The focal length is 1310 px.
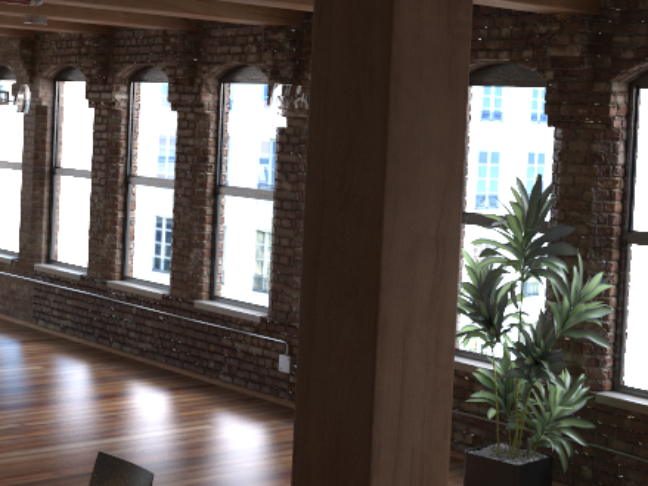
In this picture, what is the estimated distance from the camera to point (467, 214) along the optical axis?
9589 millimetres

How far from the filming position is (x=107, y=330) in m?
13.0

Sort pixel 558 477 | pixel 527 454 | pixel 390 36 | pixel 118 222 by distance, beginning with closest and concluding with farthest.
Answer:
pixel 390 36 < pixel 527 454 < pixel 558 477 < pixel 118 222

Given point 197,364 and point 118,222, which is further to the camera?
point 118,222

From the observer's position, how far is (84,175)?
44.4ft

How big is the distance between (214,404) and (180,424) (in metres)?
0.81

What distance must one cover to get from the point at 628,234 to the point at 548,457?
152 cm

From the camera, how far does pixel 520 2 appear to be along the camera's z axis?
7.90 metres

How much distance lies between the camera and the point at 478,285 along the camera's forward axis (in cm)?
819

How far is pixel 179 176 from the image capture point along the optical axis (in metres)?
12.0

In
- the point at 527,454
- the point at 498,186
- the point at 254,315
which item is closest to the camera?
the point at 527,454

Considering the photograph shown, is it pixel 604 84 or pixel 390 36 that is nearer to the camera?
pixel 390 36

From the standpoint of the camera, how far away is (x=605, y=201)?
8.55 metres

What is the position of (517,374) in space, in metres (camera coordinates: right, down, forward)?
(1.19, 0.81, 8.17)

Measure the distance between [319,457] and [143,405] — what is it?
7.42m

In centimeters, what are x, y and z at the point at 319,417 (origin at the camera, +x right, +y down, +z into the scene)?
(-1, 44, 337)

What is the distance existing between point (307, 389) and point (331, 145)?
63cm

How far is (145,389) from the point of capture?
11241 millimetres

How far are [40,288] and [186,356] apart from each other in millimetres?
2717

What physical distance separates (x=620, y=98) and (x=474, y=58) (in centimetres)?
120

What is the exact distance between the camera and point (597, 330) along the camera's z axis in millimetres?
8622

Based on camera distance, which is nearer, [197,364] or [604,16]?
[604,16]

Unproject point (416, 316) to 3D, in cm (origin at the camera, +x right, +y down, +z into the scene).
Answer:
(23, 18, 330)
